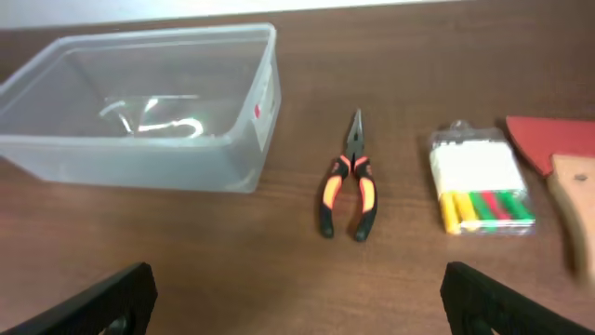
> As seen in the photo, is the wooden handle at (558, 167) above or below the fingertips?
Above.
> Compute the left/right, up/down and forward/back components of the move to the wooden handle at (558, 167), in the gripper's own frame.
0.246 m right; 0.046 m down; 0.184 m forward.
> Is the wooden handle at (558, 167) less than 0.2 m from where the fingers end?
No.
